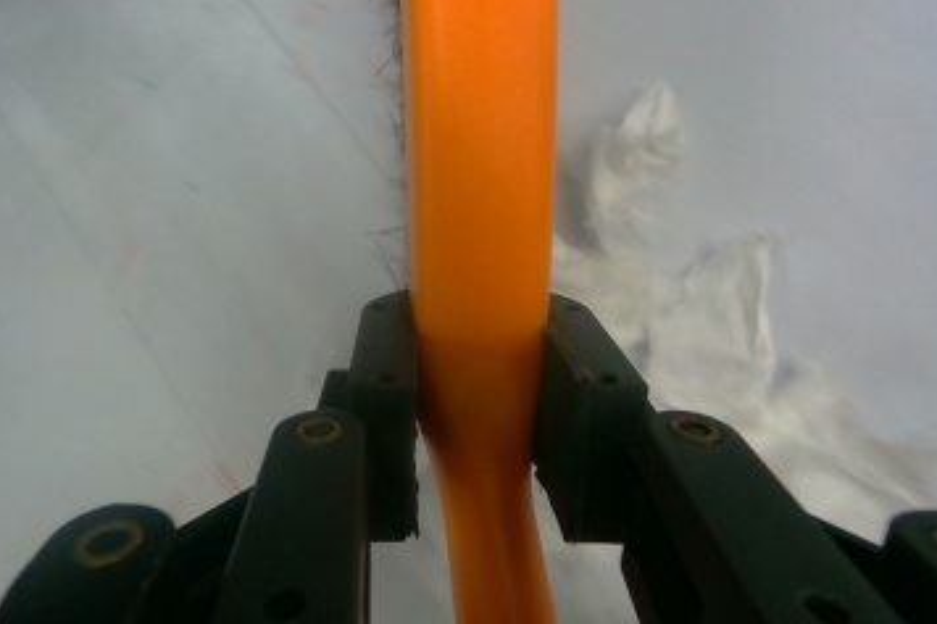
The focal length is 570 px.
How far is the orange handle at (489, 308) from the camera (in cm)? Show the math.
Physical size ≈ 2.2 cm
Opposite edges: (411, 308), (548, 308)
Size in the image = 548 - 411 = 137 px
Depth = focal length * physical size / size in the image = 570 * 2.2 / 137 = 9.2 cm
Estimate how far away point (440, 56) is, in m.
0.080
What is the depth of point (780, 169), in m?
0.142
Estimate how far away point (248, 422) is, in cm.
17.2
